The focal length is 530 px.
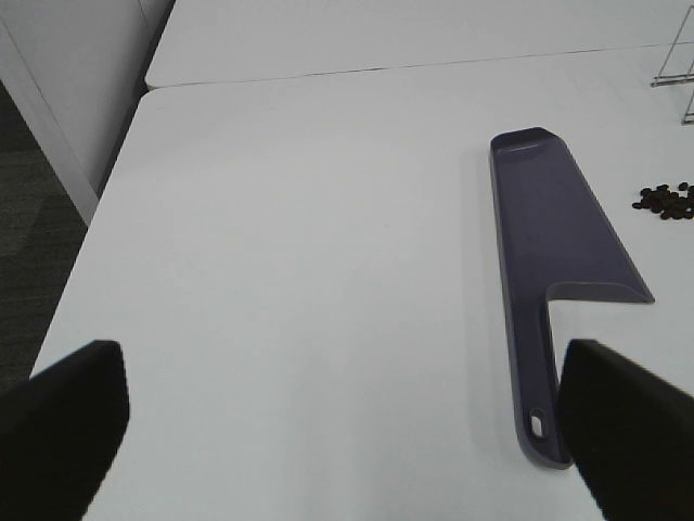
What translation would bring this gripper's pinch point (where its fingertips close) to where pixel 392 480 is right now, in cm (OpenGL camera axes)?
(3.1, -12.7, -23.0)

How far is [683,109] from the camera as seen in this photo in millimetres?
575

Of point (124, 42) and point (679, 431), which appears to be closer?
point (679, 431)

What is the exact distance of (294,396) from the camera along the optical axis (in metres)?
0.39

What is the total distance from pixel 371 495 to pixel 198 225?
288 mm

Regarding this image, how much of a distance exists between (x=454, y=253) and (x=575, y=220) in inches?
4.44

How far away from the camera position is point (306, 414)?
15.12 inches

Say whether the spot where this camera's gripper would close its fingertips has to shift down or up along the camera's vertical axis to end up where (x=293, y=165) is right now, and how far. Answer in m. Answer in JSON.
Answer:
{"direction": "up", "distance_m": 0.106}

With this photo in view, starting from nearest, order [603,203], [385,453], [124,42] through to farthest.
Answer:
[385,453]
[603,203]
[124,42]

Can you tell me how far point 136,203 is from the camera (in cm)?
53.6

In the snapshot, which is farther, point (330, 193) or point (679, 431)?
point (330, 193)

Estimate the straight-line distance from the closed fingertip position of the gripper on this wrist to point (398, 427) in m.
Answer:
0.28

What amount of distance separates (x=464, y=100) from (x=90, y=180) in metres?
0.41

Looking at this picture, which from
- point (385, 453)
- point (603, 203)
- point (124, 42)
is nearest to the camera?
point (385, 453)

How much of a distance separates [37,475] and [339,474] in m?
0.30

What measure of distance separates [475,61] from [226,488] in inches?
21.34

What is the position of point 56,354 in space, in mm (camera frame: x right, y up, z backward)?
(-229, -94, -430)

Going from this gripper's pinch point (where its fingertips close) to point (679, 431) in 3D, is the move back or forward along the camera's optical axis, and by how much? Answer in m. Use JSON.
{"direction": "back", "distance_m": 0.037}

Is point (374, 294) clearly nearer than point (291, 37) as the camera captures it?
Yes

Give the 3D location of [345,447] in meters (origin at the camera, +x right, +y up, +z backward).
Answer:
(0.000, -0.144, -0.367)

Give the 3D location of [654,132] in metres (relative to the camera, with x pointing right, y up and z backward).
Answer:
(0.317, 0.107, -0.555)

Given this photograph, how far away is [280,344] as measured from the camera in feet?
1.39

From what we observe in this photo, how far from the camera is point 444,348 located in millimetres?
411

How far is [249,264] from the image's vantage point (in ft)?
1.56

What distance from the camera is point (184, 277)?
47.2cm

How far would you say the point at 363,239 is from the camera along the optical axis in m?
0.49

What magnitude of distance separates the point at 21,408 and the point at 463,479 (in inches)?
12.59
